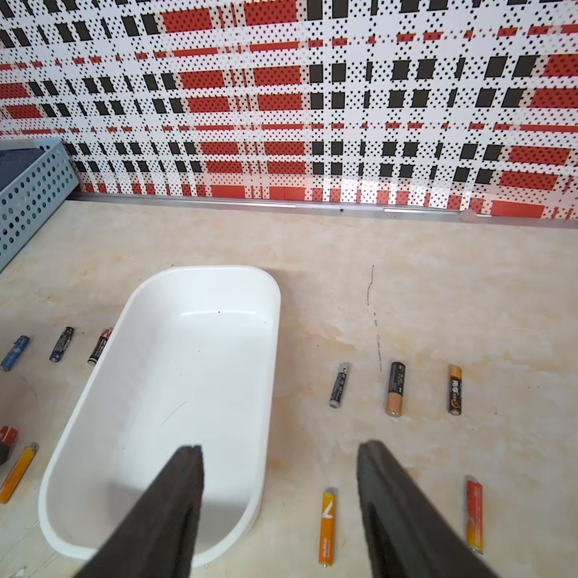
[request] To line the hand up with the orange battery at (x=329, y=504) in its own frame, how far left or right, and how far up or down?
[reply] You'd move 4.2 centimetres to the right and 17.7 centimetres down.
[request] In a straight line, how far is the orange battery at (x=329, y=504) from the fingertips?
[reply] It's 20.6 centimetres.
